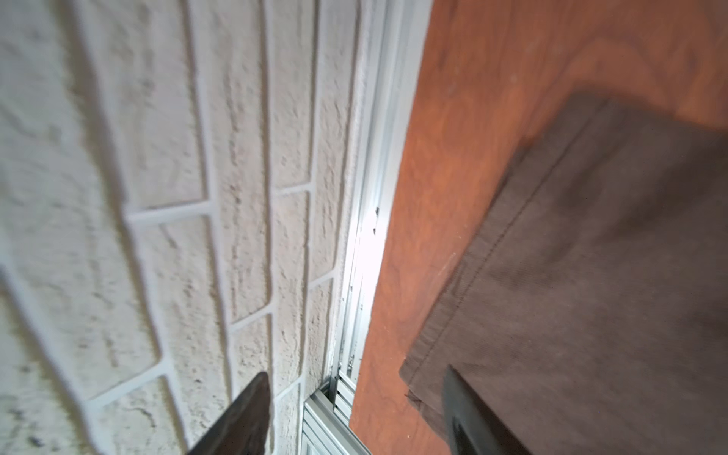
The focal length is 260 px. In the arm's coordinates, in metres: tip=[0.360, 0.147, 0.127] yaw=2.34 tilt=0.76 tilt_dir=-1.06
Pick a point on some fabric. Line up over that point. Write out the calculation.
Fabric: pixel (577, 319)
Going straight down, the gripper lands at: (470, 274)
Error right in the picture: about 0.060 m
Error up in the picture: about -0.008 m
Picture right, in the arm's axes = (cos(yaw), sin(yaw)) = (cos(2.34), sin(2.34)) = (-0.696, 0.718)
Picture up, in the arm's axes = (-sin(yaw), cos(yaw)) = (-0.718, -0.696)
Move = error right * picture right + error up * picture up = 0.060 * (-0.696, 0.718) + (-0.008) * (-0.718, -0.696) = (-0.036, 0.049) m
Goal = tip + move = (0.360, 0.147) + (-0.036, 0.049) = (0.324, 0.196) m
Distance to move = sqrt((-0.036)^2 + 0.049^2) = 0.061 m
Lined up to begin with (within 0.02 m)? 0.061 >= 0.02, so no
